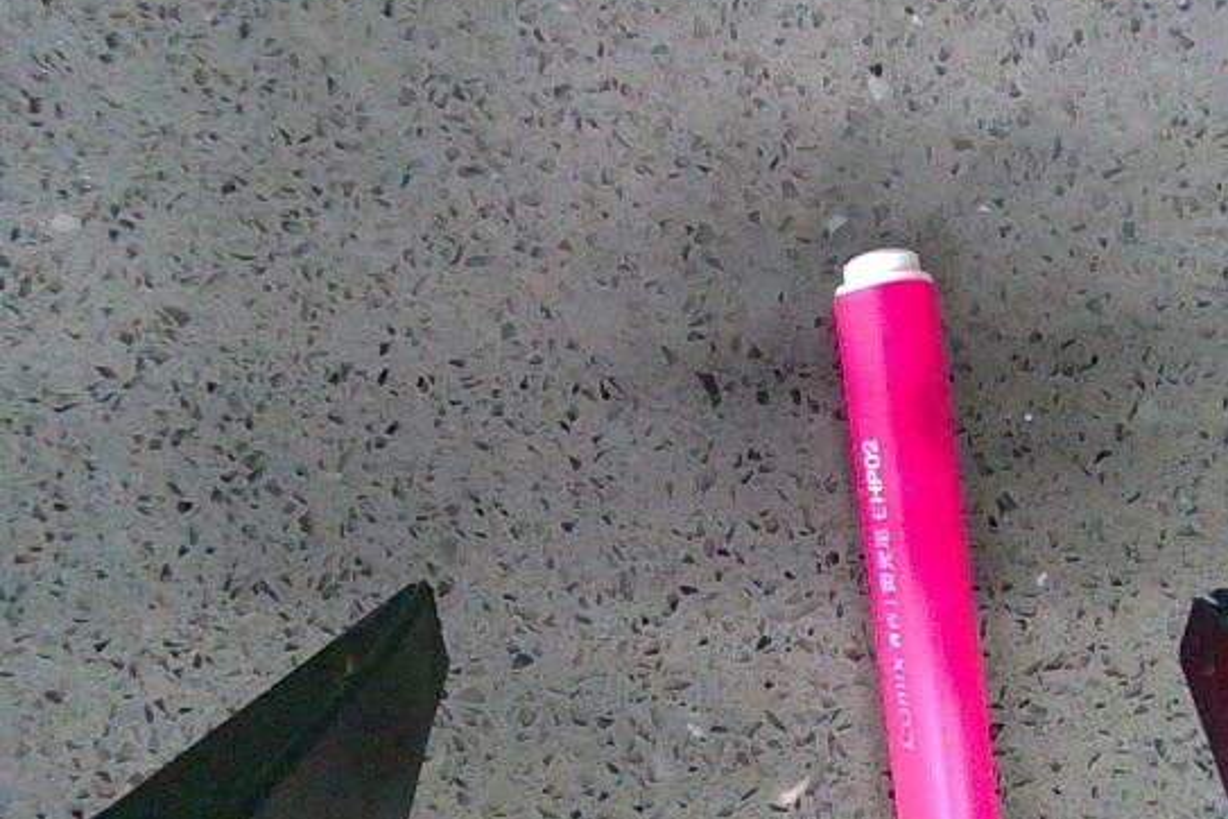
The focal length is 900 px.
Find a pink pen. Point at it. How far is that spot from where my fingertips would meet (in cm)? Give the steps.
Where the fingertips would meet: pixel (795, 614), depth ~ 10.0 cm
Pink pen: pixel (919, 605), depth ~ 12.8 cm
Forward = object depth - fingertip depth = 12.8 - 10.0 = 2.8 cm
Right of the fingertips ~ 2.0 cm
Down from the fingertips ~ 0.5 cm
Total distance = sqrt(forward**2 + right**2 + down**2) = sqrt(2.8**2 + 2.0**2 + 0.5**2) = 3.5 cm
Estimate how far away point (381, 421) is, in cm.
14.0
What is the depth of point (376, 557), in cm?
13.9
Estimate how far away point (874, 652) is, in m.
0.139
